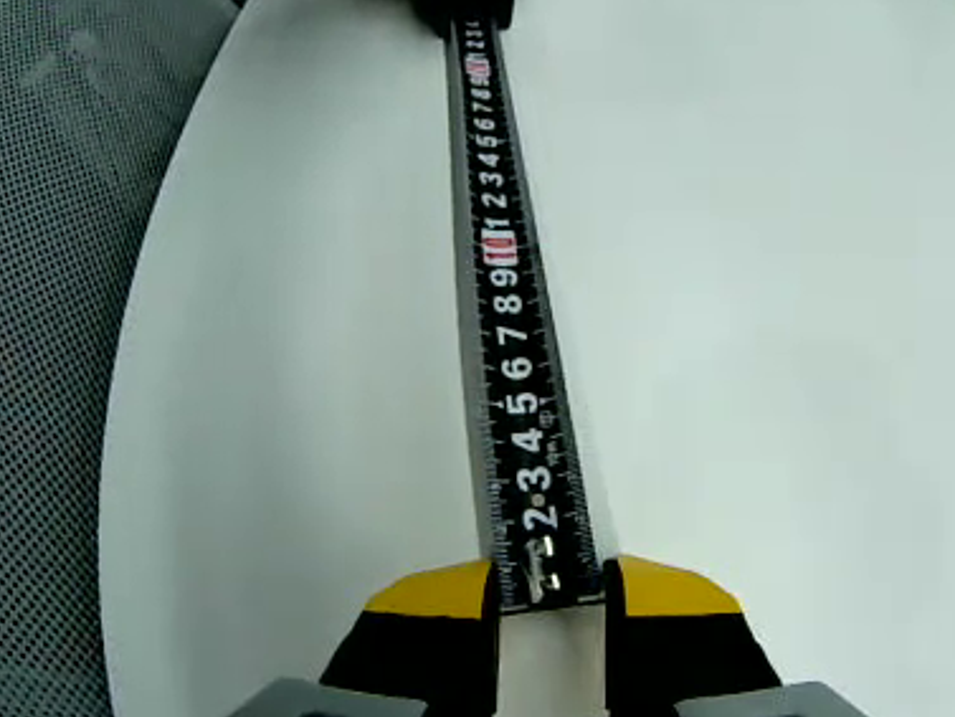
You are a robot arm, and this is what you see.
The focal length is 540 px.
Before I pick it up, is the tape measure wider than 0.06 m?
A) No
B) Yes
A
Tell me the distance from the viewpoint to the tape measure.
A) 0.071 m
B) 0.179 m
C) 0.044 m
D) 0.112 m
D
